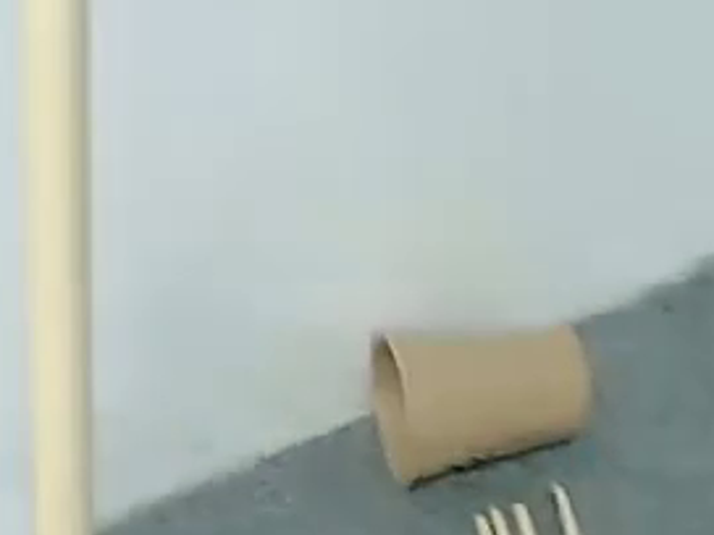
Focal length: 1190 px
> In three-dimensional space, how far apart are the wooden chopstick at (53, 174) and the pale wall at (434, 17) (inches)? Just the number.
16.4
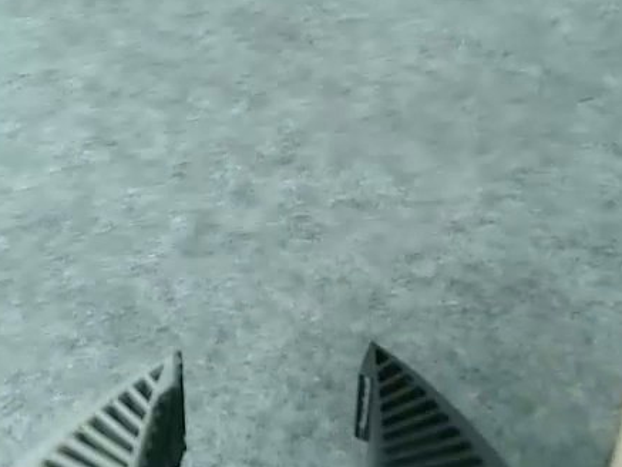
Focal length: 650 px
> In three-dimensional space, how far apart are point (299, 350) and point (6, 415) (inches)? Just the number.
3.8
